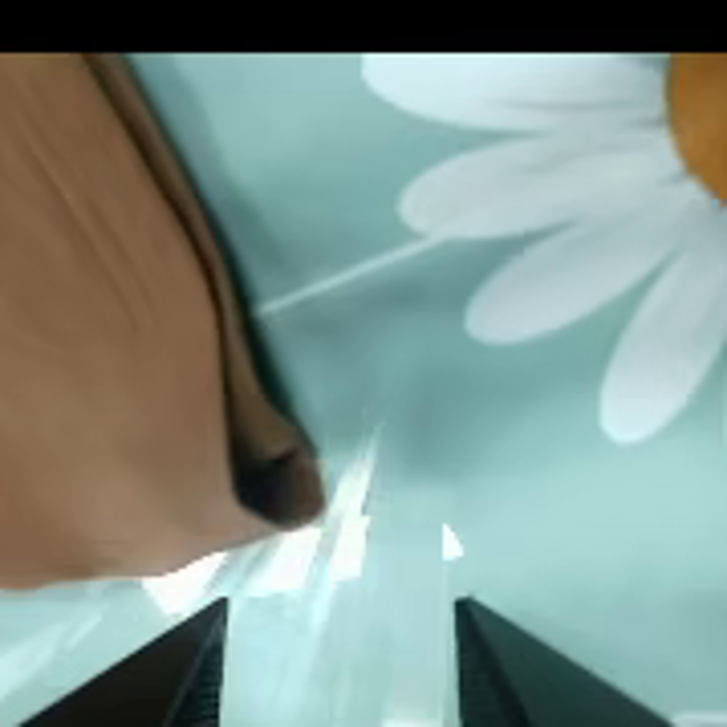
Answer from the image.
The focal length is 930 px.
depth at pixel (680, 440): 16.9cm.
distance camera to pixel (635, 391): 16.6cm.
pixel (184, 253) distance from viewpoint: 18.0cm.
